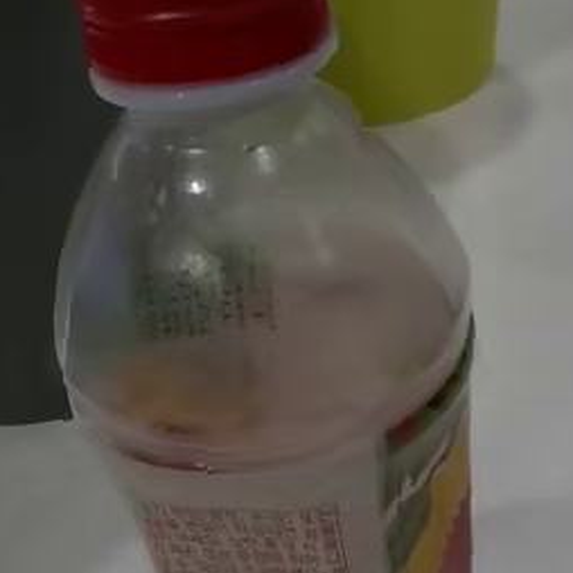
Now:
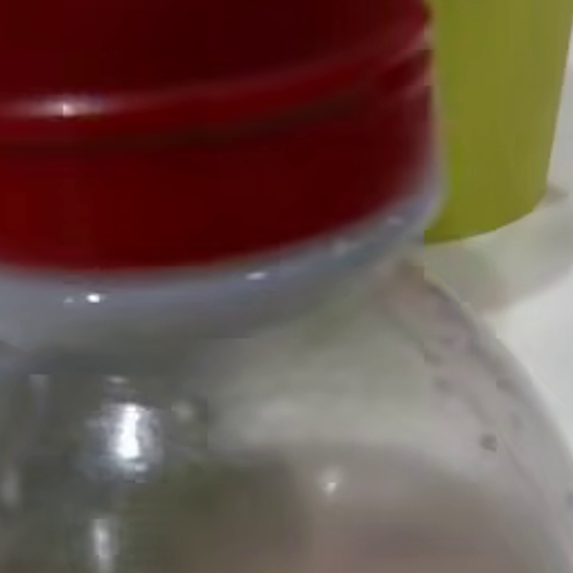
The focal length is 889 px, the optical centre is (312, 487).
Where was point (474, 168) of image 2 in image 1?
[425, 50]
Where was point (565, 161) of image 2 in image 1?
[509, 40]
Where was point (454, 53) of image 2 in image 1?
out of view
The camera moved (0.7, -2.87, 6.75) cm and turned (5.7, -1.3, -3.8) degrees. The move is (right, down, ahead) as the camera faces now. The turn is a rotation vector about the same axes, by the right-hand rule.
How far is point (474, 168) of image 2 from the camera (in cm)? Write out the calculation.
Match in image 1: (425, 50)
Lens distortion: small
Without the rotation = (425, 50) rotated by (-5.7, 1.3, 3.8) degrees = (465, 162)
Disparity in x = 465 - 474 = -9 px, too small to triangulate
Depth ≈ 45.1 cm
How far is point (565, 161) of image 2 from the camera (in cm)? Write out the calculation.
Match in image 1: (509, 40)
Lens distortion: small
Without the rotation = (509, 40) rotated by (-5.7, 1.3, 3.8) degrees = (547, 158)
Disparity in x = 547 - 565 = -18 px
Pixels from centre = 547 - 312 = 235 px
Depth = (focal length · move right - pixels from centre · move ahead) / disparity = (889 · 0.7 - 235 · 6.75) / (-18) = (622.3 - 1586.25) / (-18) = -963.95 / (-18) = 53.6 cm
